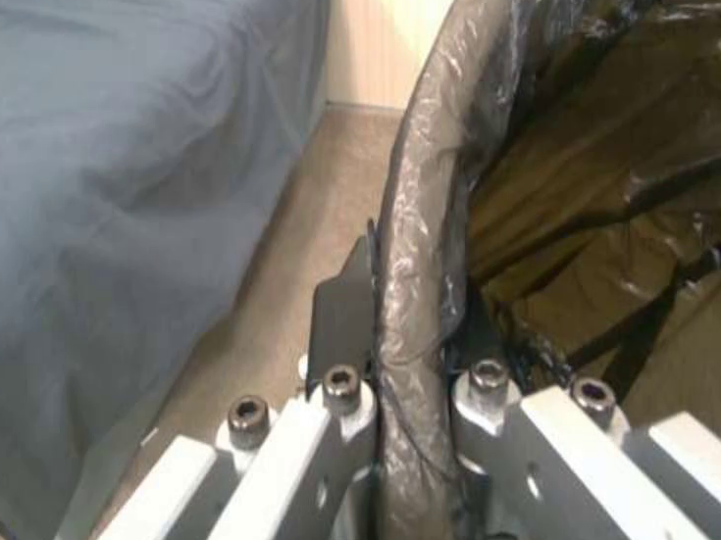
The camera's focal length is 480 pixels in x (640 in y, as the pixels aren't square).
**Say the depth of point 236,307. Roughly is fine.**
Approximately 70 centimetres.

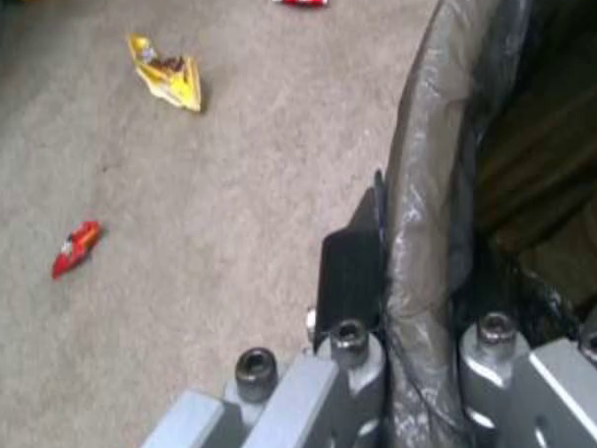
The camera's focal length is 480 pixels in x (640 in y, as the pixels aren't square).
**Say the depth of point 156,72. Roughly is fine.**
Approximately 83 centimetres.

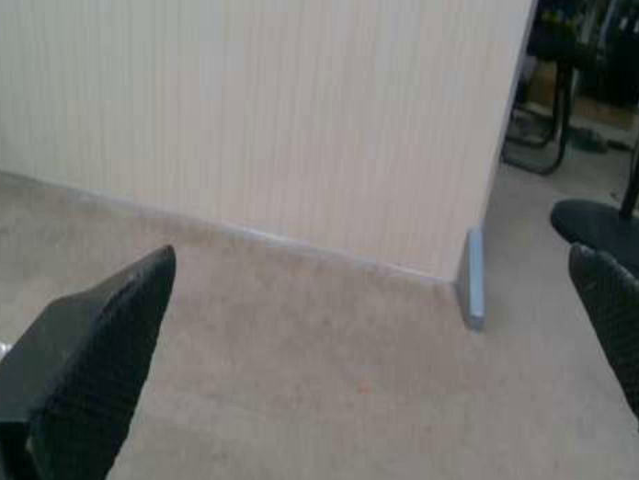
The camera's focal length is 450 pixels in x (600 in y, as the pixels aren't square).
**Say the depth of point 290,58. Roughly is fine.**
Approximately 88 centimetres.

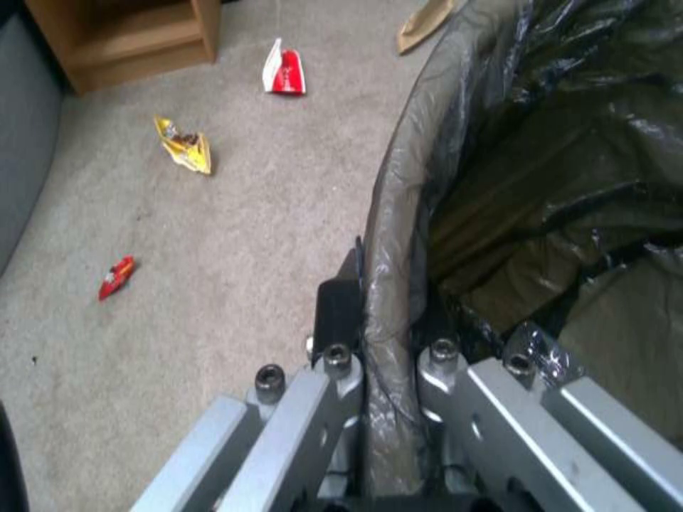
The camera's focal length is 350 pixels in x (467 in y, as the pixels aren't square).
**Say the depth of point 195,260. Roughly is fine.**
Approximately 64 centimetres.

